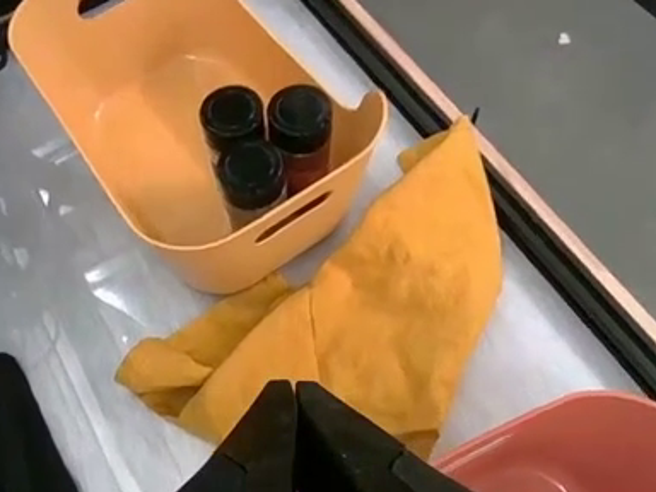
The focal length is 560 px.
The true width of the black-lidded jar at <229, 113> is 44mm.
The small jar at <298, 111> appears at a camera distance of 371mm.
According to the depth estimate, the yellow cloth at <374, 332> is 389mm from the camera.
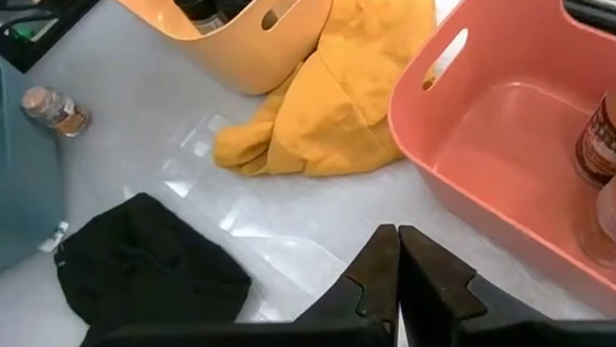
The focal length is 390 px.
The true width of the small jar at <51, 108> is 39mm.
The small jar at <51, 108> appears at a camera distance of 447mm.
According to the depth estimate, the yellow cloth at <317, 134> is 366mm from the camera.
